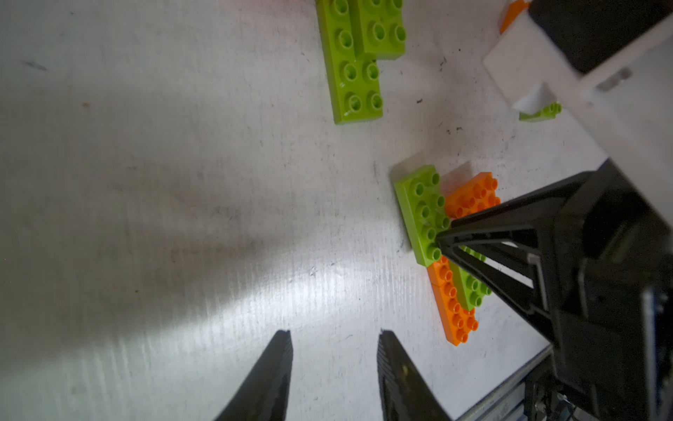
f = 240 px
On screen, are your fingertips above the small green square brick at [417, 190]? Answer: no
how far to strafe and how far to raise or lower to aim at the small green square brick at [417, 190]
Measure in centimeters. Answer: right by 6 cm; up by 3 cm
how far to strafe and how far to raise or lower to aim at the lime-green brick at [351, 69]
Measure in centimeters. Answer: right by 1 cm; up by 9 cm
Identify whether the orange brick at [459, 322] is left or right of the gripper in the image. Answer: right
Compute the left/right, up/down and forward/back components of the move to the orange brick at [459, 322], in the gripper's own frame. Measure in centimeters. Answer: right by 11 cm; down by 9 cm; forward by 8 cm
